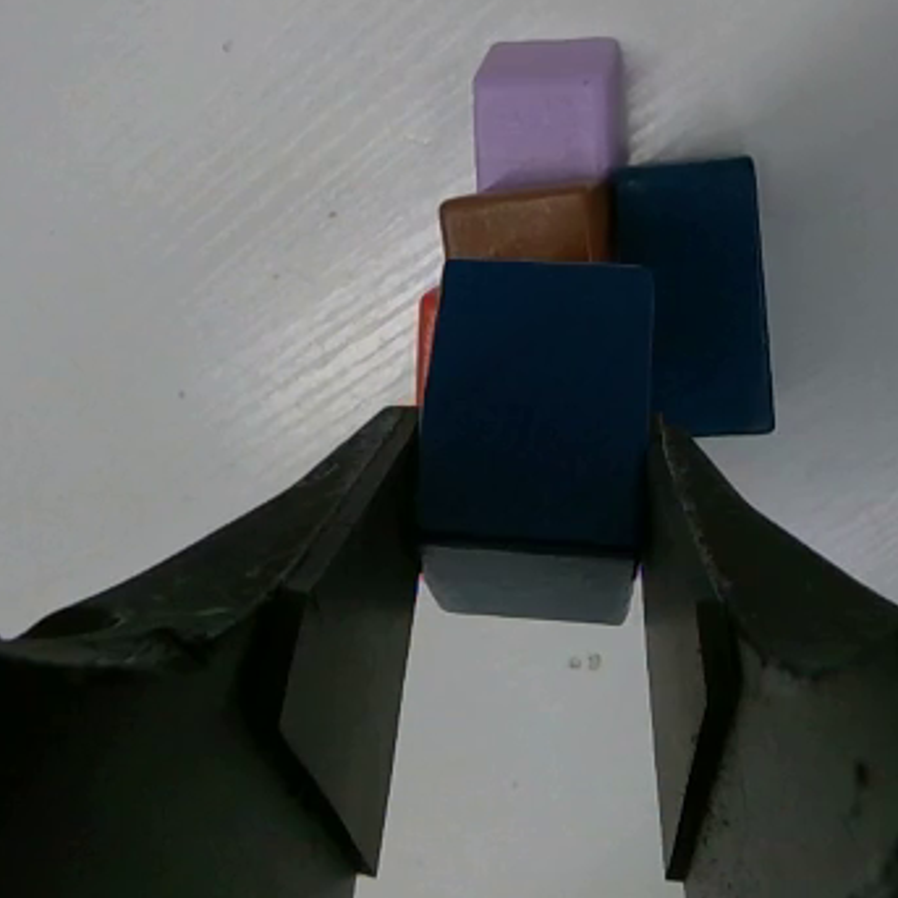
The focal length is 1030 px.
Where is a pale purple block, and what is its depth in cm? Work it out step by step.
Position in the image: (545, 92)
Edge pixels: (474, 117), (620, 111)
Size in the image = sqrt((620 - 474)**2 + (117 - 111)**2) = 146 px
Real size ~ 3.1 cm
Distance = focal length * real size / size in the image = 1030 * 3.1 / 146 = 21.9 cm
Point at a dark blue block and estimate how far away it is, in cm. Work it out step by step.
Position in the image: (538, 391)
Edge pixels: (527, 549), (543, 266)
Size in the image = sqrt((543 - 527)**2 + (549 - 266)**2) = 283 px
Real size ~ 3.8 cm
Distance = focal length * real size / size in the image = 1030 * 3.8 / 283 = 13.8 cm
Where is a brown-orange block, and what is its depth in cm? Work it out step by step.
Position in the image: (532, 223)
Edge pixels: (441, 222), (608, 222)
Size in the image = 608 - 441 = 167 px
Real size ~ 3.2 cm
Distance = focal length * real size / size in the image = 1030 * 3.2 / 167 = 19.7 cm
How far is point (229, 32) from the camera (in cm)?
25.1
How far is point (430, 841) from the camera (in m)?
0.28
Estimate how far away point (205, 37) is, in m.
0.25
